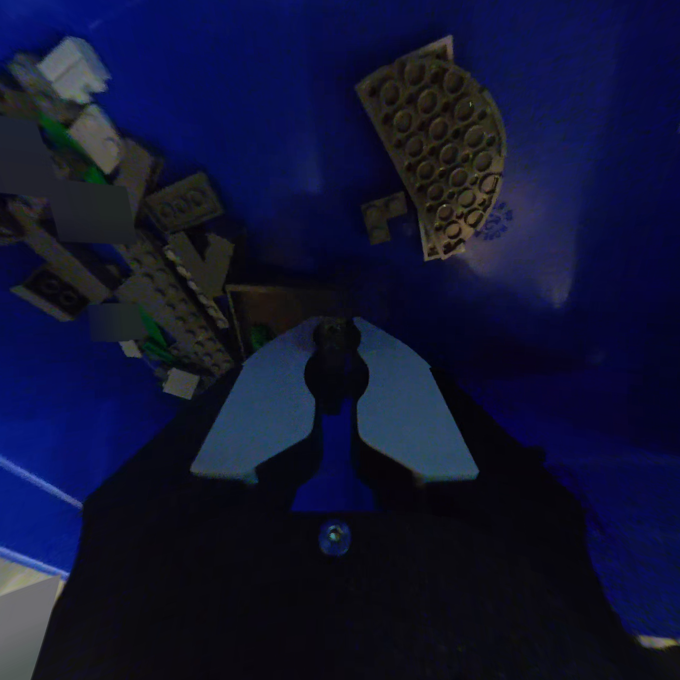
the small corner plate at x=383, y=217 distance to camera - 10.3 centimetres.
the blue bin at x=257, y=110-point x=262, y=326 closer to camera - The blue bin at x=257, y=110.
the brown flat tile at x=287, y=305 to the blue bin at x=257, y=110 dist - 7.1 centimetres.
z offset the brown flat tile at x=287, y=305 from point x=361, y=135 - 3.6 centimetres.
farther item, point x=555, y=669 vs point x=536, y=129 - Point x=536, y=129.
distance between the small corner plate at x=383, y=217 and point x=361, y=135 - 2.7 centimetres.
